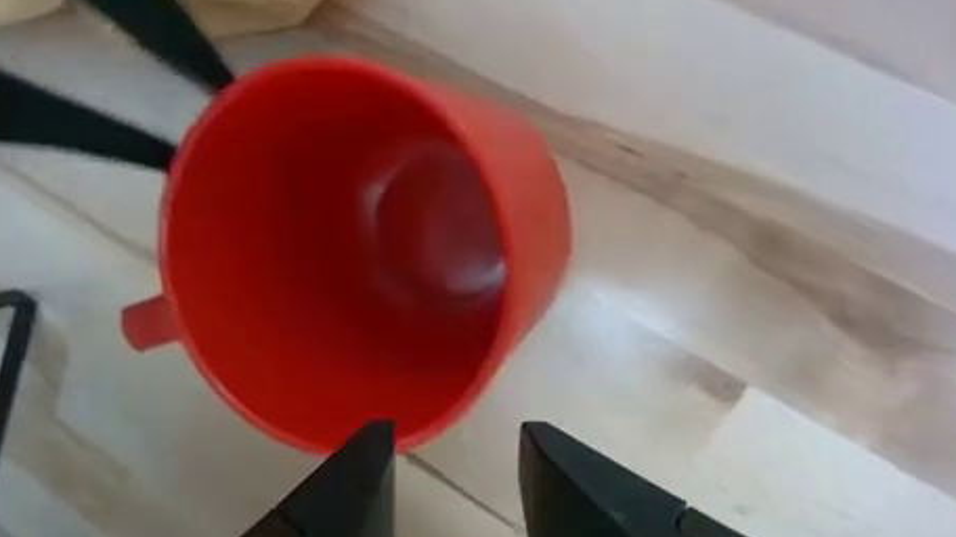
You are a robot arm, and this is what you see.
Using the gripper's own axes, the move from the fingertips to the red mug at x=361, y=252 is 0.027 metres left, 0.004 metres up and 0.120 metres forward.
